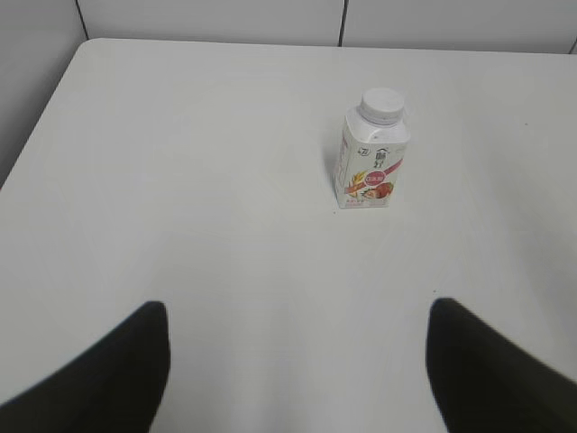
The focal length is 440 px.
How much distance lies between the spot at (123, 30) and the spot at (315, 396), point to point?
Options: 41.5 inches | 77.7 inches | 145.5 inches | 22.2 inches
22.2 inches
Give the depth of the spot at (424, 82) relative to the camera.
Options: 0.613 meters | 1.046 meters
0.613 meters
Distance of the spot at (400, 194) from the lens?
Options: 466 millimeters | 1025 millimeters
466 millimeters
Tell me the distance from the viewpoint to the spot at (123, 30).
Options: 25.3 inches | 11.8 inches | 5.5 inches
25.3 inches
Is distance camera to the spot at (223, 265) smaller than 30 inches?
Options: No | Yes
Yes
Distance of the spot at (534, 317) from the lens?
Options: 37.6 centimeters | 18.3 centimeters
37.6 centimeters
